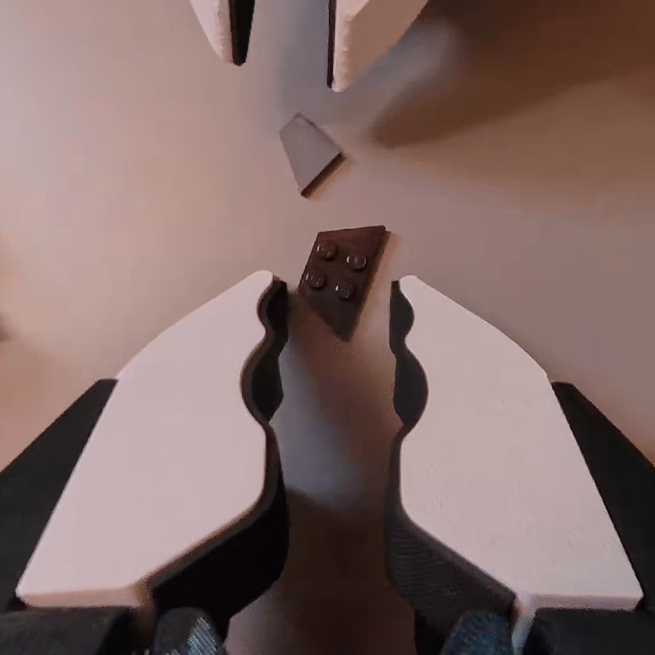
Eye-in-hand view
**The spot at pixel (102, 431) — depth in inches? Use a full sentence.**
The range from the camera to the spot at pixel (102, 431) is 3.3 inches.

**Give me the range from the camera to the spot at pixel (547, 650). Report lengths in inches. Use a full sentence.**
As far as I can tell, the spot at pixel (547, 650) is 2.3 inches from the camera.

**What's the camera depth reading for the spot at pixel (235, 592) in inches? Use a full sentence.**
Looking through the camera, the spot at pixel (235, 592) is about 2.8 inches away.

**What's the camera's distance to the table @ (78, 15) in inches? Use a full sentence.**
The table @ (78, 15) has a depth from the camera of 6.1 inches.

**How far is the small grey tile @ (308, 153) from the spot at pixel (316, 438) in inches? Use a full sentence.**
The distance separating the small grey tile @ (308, 153) and the spot at pixel (316, 438) is roughly 2.9 inches.

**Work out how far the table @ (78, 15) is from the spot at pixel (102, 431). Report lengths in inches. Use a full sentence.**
The table @ (78, 15) and the spot at pixel (102, 431) sit about 5.1 inches from each other.

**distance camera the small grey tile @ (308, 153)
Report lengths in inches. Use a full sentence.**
Along the camera's viewing axis, the small grey tile @ (308, 153) is 5.9 inches out.

